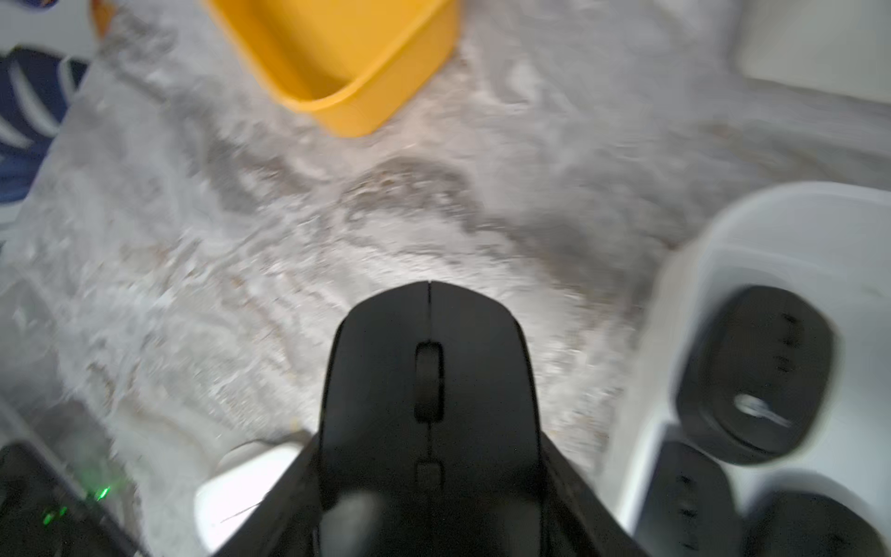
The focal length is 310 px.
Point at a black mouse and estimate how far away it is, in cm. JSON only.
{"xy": [431, 470], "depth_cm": 6.9}
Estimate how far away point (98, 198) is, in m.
0.319
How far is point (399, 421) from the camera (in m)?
0.074
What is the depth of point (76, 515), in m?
0.273
